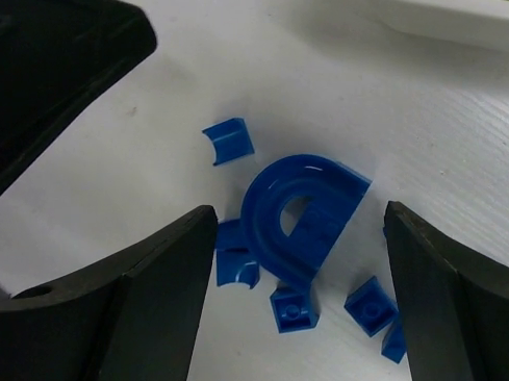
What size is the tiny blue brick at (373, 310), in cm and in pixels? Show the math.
Real span ≈ 1.7 cm
Edges: (357, 290), (385, 325)
Span in pixels = √((385 − 357)² + (325 − 290)²) = 45 px
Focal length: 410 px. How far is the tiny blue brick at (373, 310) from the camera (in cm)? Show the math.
Depth = focal length × real span ÷ span in pixels = 410 × 1.7 ÷ 45 = 15.5 cm
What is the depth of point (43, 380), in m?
0.059
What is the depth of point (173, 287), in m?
0.104
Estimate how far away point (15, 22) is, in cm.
8.6
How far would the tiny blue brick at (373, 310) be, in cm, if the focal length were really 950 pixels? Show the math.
Depth = focal length × real span ÷ span in pixels = 950 × 1.7 ÷ 45 = 35.9 cm
